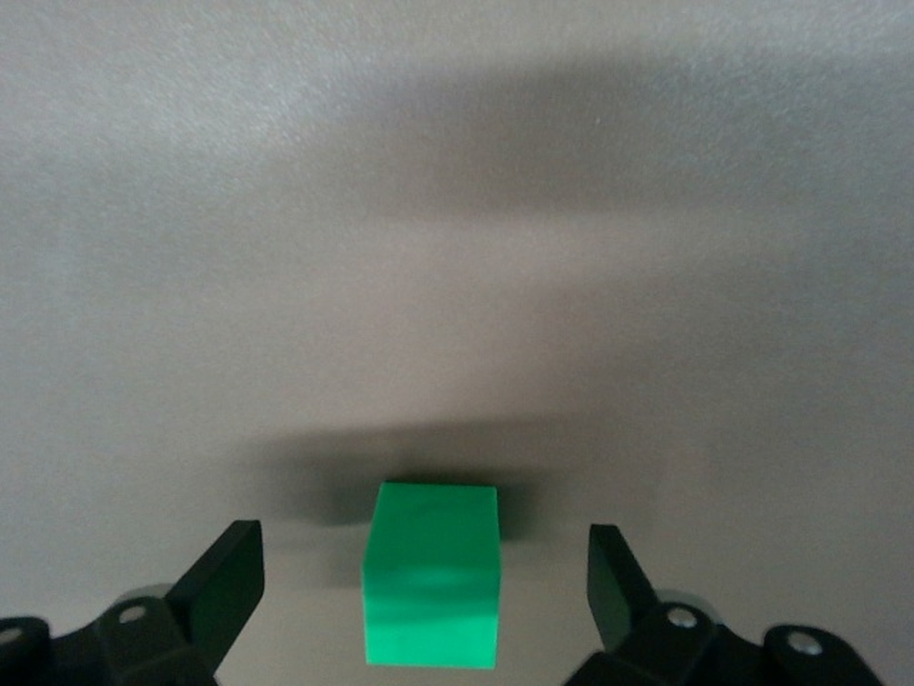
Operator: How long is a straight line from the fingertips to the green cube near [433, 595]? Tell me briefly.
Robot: Right now, the green cube near [433, 595] is 0.031 m from the gripper tips.
